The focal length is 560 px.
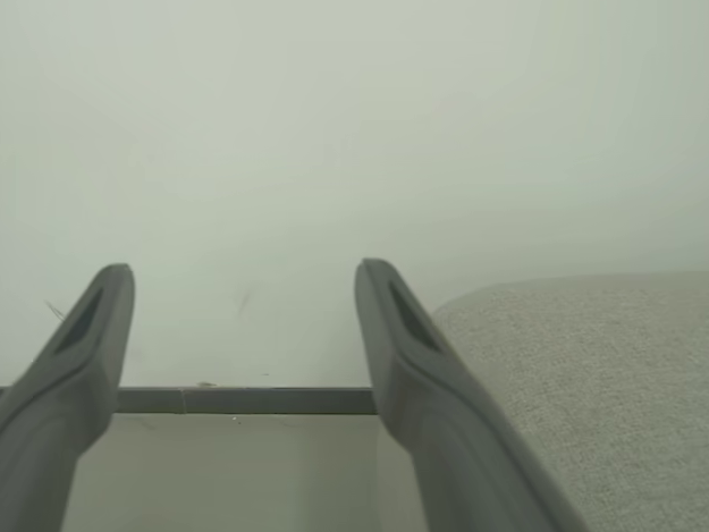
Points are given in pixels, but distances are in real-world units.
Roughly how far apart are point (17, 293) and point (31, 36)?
33.9 cm

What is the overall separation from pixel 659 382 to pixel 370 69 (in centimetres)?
41.8

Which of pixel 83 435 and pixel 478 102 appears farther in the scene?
pixel 478 102

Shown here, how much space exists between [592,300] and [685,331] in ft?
0.201

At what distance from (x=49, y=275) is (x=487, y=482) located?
2.464 feet

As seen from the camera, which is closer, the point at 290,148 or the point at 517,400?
the point at 517,400

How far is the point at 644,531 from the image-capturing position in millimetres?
254

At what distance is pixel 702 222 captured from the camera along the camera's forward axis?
731 mm

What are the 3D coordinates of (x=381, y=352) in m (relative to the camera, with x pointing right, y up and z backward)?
(0.004, -0.014, -0.095)

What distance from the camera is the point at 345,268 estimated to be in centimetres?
72.2

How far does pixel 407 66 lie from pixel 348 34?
7.0 centimetres

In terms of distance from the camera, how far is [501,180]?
68.9 cm

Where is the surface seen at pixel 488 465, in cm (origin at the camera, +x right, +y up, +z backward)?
(1.6, -2.5, -7.3)

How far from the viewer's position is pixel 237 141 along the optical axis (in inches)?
25.18

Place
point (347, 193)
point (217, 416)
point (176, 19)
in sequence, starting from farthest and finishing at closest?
point (217, 416) → point (347, 193) → point (176, 19)

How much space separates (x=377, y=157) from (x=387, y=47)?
114 millimetres

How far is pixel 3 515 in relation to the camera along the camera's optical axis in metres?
0.057

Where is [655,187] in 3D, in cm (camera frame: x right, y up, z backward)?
(32.2, 8.4, -70.6)

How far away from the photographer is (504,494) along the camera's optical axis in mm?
70

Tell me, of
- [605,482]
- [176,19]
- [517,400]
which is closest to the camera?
[605,482]

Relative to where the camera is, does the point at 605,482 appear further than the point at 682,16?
No

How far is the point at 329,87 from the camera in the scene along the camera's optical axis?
624mm

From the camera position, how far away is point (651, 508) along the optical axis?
0.262 metres
